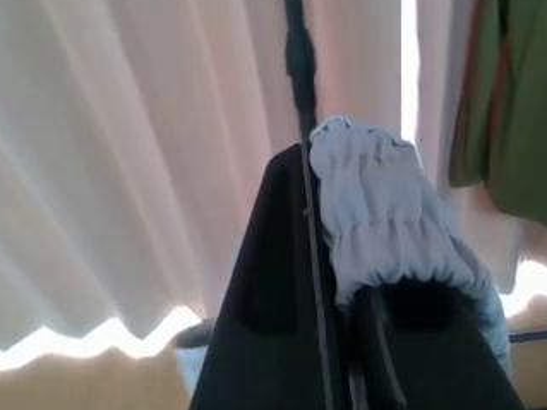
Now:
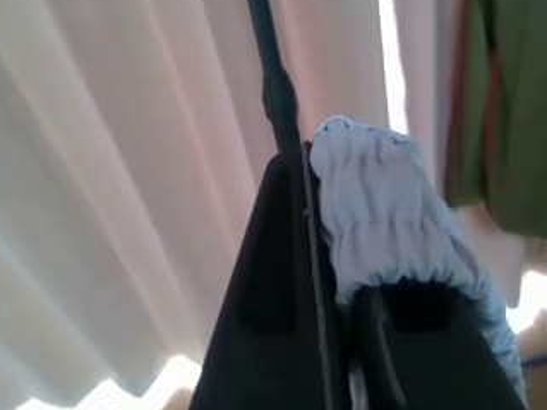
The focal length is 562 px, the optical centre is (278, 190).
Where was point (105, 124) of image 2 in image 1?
[133, 71]
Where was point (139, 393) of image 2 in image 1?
[142, 336]
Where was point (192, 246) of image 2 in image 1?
[205, 197]
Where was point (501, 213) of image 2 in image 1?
[499, 196]
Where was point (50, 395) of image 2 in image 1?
[60, 325]
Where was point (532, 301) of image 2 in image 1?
[527, 287]
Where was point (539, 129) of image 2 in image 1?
[542, 110]
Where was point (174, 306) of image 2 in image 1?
[182, 254]
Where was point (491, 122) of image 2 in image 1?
[498, 101]
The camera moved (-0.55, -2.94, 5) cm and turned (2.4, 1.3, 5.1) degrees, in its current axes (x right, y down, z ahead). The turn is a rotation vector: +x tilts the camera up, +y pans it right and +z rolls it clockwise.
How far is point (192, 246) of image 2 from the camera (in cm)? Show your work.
Same point in image 1: (205, 197)
Lens distortion: small
With the camera's turn undone = (205, 197) rotated by (-2.4, -1.3, -5.1) degrees = (194, 228)
Shift in y = 228 - 246 = -18 px
Pixels from centre = 228 - 190 = 38 px
Depth = (focal length * move down - pixels from centre * move ahead) / shift = (562 * (-2.94) - 38 * 5) / (-18) = (-1652.28 - 190) / (-18) = -1842.28 / (-18) = 102.3 cm
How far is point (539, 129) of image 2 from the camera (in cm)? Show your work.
Same point in image 1: (542, 110)
Lens distortion: small
With the camera's turn undone = (542, 110) rotated by (-2.4, -1.3, -5.1) degrees = (518, 112)
Shift in x = 518 - 539 = -21 px
Pixels from centre = 518 - 278 = 240 px
Depth = (focal length * move right - pixels from centre * move ahead) / shift = (562 * (-0.55) - 240 * 5) / (-21) = (-309.1 - 1200) / (-21) = -1509.1 / (-21) = 71.9 cm
